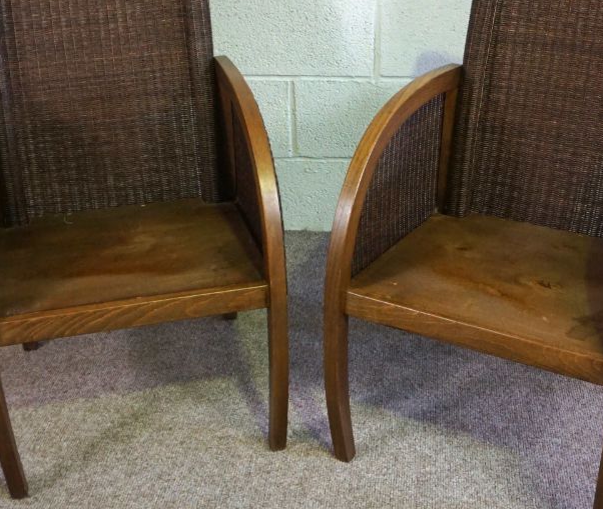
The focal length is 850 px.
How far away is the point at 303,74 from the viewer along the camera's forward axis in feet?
6.94

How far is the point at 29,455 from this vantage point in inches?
60.2

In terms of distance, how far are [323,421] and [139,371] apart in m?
0.41

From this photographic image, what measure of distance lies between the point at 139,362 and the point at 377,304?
667 mm

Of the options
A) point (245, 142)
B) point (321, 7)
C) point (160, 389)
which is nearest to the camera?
point (245, 142)

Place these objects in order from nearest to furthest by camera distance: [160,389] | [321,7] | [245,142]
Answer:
[245,142] → [160,389] → [321,7]

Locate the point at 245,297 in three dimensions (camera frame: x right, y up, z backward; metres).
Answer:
(-0.09, -0.07, -1.35)

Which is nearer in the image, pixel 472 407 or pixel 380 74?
pixel 472 407

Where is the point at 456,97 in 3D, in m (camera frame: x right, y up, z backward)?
(0.28, 0.29, -1.55)

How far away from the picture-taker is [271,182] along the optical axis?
4.37ft

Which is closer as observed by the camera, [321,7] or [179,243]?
[179,243]

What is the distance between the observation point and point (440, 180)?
1.58 m

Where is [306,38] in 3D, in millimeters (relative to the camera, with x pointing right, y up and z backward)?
(11, 527, -2069)

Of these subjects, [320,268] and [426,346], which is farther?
[320,268]

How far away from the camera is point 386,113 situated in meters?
1.31

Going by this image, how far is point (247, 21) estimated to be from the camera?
2.06m

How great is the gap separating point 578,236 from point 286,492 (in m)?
0.68

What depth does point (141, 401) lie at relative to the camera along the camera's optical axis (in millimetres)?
1665

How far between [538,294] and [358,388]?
1.61ft

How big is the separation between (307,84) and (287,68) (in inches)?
2.4

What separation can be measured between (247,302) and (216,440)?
13.0 inches

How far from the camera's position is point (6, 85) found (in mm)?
1566

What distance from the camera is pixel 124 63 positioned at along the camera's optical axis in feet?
5.27
